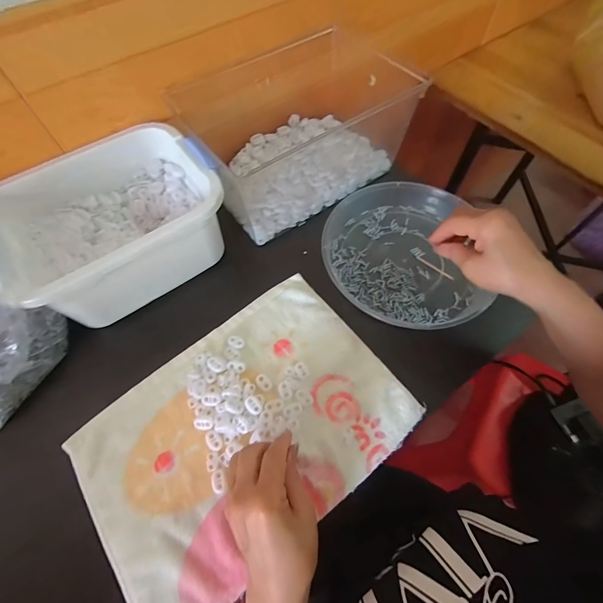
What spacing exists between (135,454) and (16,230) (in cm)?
30.0

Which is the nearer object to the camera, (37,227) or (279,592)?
(279,592)

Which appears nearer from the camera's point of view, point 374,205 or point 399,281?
point 399,281

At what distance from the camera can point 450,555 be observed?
249 millimetres

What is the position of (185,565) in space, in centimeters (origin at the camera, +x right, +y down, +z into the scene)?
(-10.9, 24.8, 30.0)

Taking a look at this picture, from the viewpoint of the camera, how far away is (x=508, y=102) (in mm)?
640

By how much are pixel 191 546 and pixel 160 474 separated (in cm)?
7.3

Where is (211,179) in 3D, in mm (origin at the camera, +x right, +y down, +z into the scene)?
(-106, -144, 375)

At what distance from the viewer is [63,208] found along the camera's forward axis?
0.421 metres

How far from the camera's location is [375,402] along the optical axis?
1.203 feet

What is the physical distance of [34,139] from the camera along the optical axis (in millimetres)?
381

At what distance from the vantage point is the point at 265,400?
0.366 meters

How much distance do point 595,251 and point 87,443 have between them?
1.880m

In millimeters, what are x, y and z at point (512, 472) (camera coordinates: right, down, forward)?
(384, 311, 579)

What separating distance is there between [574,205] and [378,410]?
1600 mm

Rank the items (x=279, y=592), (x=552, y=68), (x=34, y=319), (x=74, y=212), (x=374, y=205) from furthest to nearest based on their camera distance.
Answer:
(x=552, y=68)
(x=374, y=205)
(x=74, y=212)
(x=34, y=319)
(x=279, y=592)

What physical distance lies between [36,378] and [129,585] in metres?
0.248

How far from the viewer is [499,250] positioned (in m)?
0.309

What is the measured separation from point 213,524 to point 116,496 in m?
0.106

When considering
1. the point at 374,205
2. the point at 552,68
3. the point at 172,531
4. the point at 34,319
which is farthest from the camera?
the point at 552,68

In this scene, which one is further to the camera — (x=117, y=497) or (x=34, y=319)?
(x=34, y=319)

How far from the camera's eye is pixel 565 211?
1.433 m

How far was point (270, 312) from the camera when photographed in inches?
16.64
